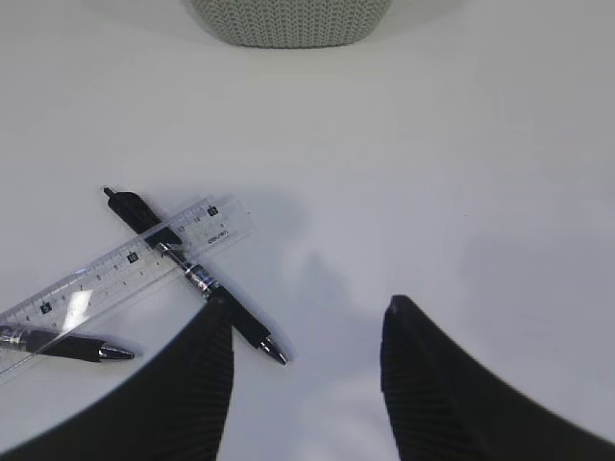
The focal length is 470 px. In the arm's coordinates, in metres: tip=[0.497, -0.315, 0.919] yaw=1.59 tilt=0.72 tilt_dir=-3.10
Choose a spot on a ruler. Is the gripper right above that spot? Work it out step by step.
Ruler: pixel (212, 223)
Where the gripper would land: (305, 332)
Gap right in the image ≈ -0.052 m
Gap up in the image ≈ 0.061 m
Image right, in the arm's axes = (cos(yaw), sin(yaw)) = (cos(1.59), sin(1.59)) = (-0.019, 1.000)
Image up, in the arm's axes = (-sin(yaw), cos(yaw)) = (-1.000, -0.019)
Move = gap right × image right + gap up × image up = -0.052 × (-0.019, 1.000) + 0.061 × (-1.000, -0.019) = (-0.060, -0.053) m
Target = tip + move = (0.497, -0.315) + (-0.060, -0.053) = (0.437, -0.368) m
Length of the move = √((-0.060)² + (-0.053)²) = 0.080 m
Lined up (within 0.02 m)? 0.080 ≥ 0.02, so no
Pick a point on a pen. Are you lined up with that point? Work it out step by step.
Pen: pixel (15, 338)
Where the gripper would land: (305, 332)
Gap right in the image ≈ -0.148 m
Gap up in the image ≈ -0.001 m
Image right, in the arm's axes = (cos(yaw), sin(yaw)) = (cos(1.59), sin(1.59)) = (-0.019, 1.000)
Image up, in the arm's axes = (-sin(yaw), cos(yaw)) = (-1.000, -0.019)
Move = gap right × image right + gap up × image up = -0.148 × (-0.019, 1.000) + (-0.001) × (-1.000, -0.019) = (0.004, -0.148) m
Target = tip + move = (0.497, -0.315) + (0.004, -0.148) = (0.501, -0.463) m
Length of the move = √(0.004² + (-0.148)²) = 0.148 m
Lined up (within 0.02 m)? 0.148 ≥ 0.02, so no
